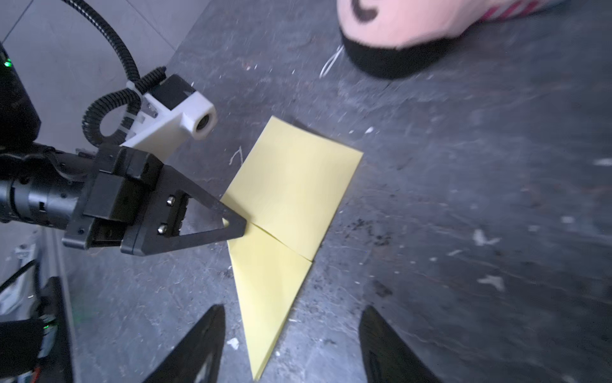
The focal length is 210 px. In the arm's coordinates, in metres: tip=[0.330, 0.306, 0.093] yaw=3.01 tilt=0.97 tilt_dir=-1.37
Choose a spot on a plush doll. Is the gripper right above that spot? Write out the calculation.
Plush doll: at (398, 35)
Spot straight below the gripper: (338, 306)
Error right in the image ~ 0.073 m
Error up in the image ~ 0.153 m
Image right, in the arm's axes = (cos(yaw), sin(yaw)) = (cos(3.01), sin(3.01)) = (-0.991, 0.131)
Image up, in the arm's axes = (-sin(yaw), cos(yaw)) = (-0.131, -0.991)
Move = error right * image right + error up * image up = 0.073 * (-0.991, 0.131) + 0.153 * (-0.131, -0.991) = (-0.092, -0.142) m
Target = tip + move = (0.330, 0.306) + (-0.092, -0.142) = (0.238, 0.164) m
Length of the move = sqrt((-0.092)**2 + (-0.142)**2) = 0.169 m
Lined up (within 0.02 m)? 0.169 >= 0.02, so no
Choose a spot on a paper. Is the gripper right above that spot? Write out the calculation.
Paper: at (287, 188)
Spot straight below the gripper: (338, 306)
Error right in the image ~ -0.039 m
Error up in the image ~ 0.097 m
Image right, in the arm's axes = (cos(yaw), sin(yaw)) = (cos(3.01), sin(3.01)) = (-0.991, 0.131)
Image up, in the arm's axes = (-sin(yaw), cos(yaw)) = (-0.131, -0.991)
Move = error right * image right + error up * image up = -0.039 * (-0.991, 0.131) + 0.097 * (-0.131, -0.991) = (0.026, -0.101) m
Target = tip + move = (0.330, 0.306) + (0.026, -0.101) = (0.356, 0.205) m
Length of the move = sqrt(0.026**2 + (-0.101)**2) = 0.104 m
Lined up (within 0.02 m)? 0.104 >= 0.02, so no
